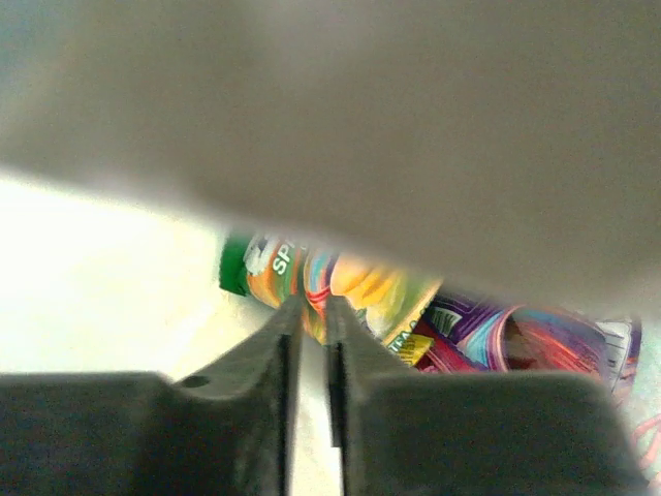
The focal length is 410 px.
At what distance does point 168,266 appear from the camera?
0.834ft

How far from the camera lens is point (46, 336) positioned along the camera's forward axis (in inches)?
8.18

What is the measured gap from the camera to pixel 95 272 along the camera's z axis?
0.243 m

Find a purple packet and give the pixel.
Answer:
[516,336]

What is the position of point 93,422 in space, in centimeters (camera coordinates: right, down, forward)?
(-1.9, 1.3, 3.1)

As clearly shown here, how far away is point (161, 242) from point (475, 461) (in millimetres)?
268

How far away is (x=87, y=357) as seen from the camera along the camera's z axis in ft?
0.664

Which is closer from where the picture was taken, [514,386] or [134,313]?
[514,386]

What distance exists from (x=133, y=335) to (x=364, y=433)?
21.6cm

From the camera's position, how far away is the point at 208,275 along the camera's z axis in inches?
9.92

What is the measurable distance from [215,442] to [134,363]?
0.193m

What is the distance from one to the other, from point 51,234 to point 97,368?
11.4cm

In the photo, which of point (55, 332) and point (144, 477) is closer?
point (144, 477)

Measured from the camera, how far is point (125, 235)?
0.880 ft

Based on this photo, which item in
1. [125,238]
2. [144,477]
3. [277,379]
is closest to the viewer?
[144,477]

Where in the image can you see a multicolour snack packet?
[362,284]

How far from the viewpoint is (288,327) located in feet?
0.349

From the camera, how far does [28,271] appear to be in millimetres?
237

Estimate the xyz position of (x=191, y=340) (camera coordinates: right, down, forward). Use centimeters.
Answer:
(-7.6, 4.9, 21.9)
